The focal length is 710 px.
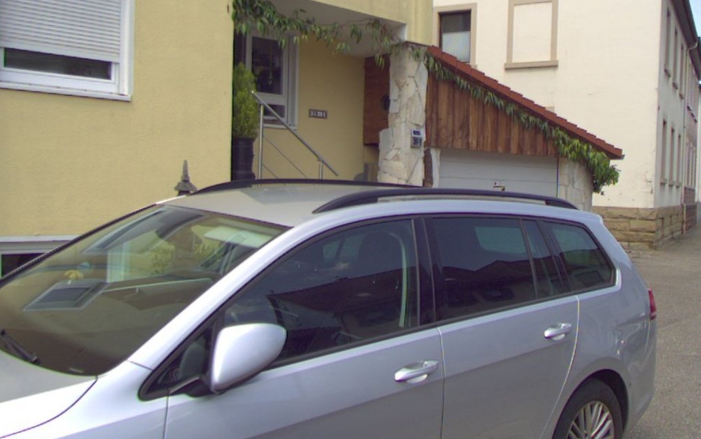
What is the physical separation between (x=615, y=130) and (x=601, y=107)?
0.68 meters

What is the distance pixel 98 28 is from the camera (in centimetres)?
683

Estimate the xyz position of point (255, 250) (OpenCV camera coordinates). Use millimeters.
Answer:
(-317, 97, 2344)

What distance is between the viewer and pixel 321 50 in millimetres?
10141

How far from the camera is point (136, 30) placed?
696cm

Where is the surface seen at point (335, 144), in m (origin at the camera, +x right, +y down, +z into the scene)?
(-0.22, -1.07, 10.41)

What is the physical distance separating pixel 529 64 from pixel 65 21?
47.8ft

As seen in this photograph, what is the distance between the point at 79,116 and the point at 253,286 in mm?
3759

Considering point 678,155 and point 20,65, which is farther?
point 678,155

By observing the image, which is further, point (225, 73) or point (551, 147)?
point (551, 147)

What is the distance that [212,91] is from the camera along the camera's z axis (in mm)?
7546

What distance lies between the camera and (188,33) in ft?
24.0

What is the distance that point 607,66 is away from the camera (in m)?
18.0

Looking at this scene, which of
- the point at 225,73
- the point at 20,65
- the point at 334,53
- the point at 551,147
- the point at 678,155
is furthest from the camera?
the point at 678,155

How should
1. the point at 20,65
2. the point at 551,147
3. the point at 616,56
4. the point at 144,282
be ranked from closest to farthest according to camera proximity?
the point at 144,282 < the point at 20,65 < the point at 551,147 < the point at 616,56

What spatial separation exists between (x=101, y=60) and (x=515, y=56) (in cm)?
1425

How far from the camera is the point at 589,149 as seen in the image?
1267cm

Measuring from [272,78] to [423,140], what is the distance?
230 cm

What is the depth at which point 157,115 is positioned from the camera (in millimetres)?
7153

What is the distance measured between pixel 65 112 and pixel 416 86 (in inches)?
184

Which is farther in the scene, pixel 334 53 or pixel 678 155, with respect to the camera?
pixel 678 155

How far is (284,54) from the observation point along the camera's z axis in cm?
994

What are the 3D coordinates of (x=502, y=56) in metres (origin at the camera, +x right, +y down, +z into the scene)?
(4.18, -4.31, 19.29)
